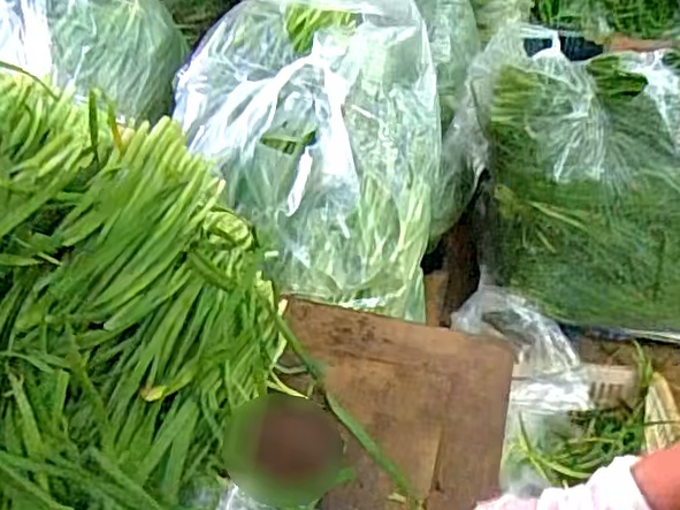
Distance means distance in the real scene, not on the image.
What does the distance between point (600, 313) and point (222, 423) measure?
0.913 metres

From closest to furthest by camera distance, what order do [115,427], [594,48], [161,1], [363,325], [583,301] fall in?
[115,427] → [363,325] → [161,1] → [583,301] → [594,48]

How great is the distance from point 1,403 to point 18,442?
2.8 cm

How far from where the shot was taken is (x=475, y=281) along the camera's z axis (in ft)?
4.816

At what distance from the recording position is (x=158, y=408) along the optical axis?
533 millimetres

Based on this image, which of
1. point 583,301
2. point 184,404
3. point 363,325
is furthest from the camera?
point 583,301

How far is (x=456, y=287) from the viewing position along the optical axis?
1499mm

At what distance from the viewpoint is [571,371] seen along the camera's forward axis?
1238 mm

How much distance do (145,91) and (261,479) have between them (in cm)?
61.1

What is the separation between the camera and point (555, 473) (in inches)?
43.87

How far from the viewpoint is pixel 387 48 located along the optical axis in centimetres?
90.5

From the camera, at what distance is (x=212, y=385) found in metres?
0.559

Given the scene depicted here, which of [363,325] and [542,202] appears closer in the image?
[363,325]

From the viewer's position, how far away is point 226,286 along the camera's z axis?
1.850 ft

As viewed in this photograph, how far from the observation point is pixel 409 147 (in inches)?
34.76

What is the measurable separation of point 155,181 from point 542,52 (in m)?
0.874

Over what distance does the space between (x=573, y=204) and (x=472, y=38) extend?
17.08 inches

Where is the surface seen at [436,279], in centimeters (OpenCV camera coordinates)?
(19.9, 5.0, 147.6)

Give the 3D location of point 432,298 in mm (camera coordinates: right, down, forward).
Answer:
(196, 93, 1526)

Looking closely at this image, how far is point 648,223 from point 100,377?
0.949 metres

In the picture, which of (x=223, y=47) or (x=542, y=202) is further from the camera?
(x=542, y=202)

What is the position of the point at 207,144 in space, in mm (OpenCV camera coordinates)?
(-141, -118, 767)

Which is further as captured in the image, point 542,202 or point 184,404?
point 542,202
